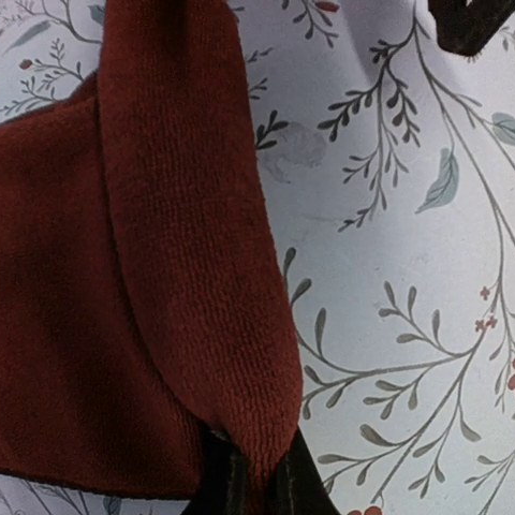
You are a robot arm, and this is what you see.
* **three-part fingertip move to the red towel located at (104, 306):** 4.8cm to the left, 2.7cm up, 2.5cm forward
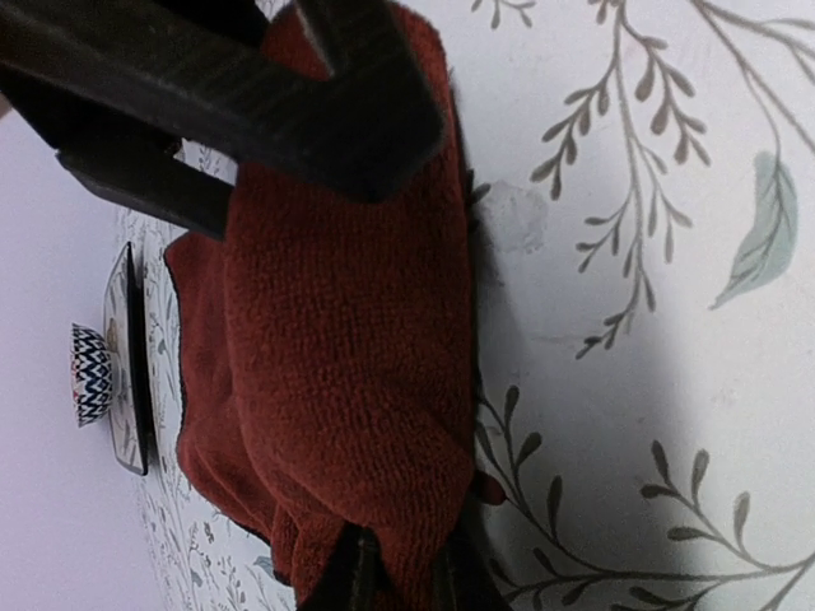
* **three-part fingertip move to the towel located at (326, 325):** 1.4cm to the left, 4.9cm up, 0.6cm forward
